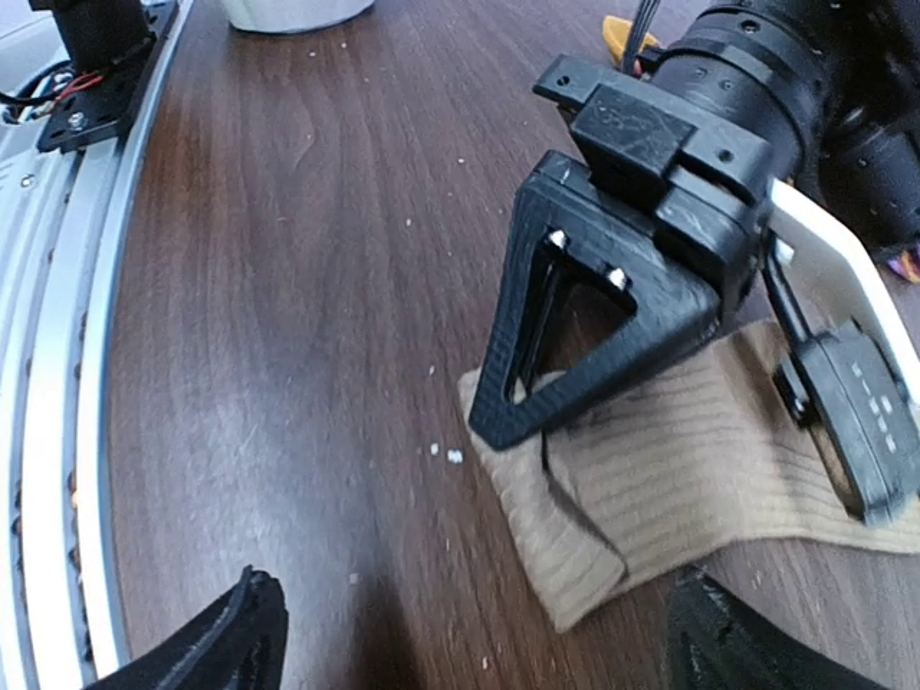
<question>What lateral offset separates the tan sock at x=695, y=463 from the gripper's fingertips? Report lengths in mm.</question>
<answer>It's 83 millimetres to the right.</answer>
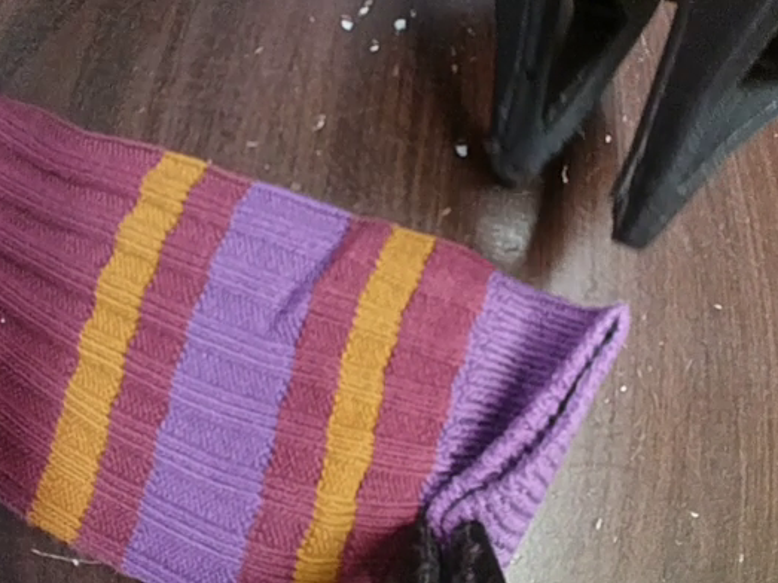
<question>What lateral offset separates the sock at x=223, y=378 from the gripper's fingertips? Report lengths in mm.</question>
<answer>It's 41 millimetres to the left.</answer>
